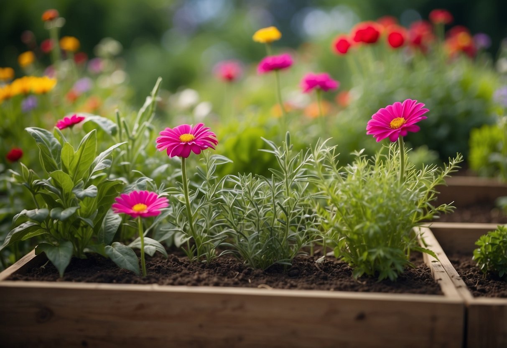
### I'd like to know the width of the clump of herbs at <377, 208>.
Roughly 0.208 m.

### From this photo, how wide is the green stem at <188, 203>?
Roughly 0.006 m.

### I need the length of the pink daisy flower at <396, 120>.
Roughly 0.086 m.

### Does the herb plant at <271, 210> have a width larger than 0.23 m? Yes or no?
No.

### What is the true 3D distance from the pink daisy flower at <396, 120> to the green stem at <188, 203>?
Roughly 0.302 m.

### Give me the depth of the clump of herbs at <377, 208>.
Roughly 0.954 m.

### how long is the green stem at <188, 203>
Roughly 0.138 m.

